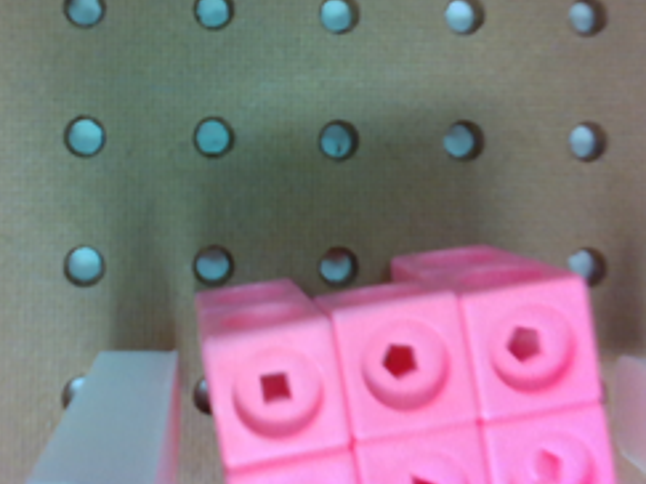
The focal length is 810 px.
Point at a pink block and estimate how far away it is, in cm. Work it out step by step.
Location: (408, 381)
Endpoints: (384, 286), (412, 432)
Size in pixels = sqrt((412 - 384)^2 + (432 - 286)^2) = 149 px
Real size ≈ 2.3 cm
Depth = focal length * real size / size in pixels = 810 * 2.3 / 149 = 12.5 cm
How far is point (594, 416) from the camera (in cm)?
12.5
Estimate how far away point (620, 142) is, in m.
0.167
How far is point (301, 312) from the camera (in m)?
0.129
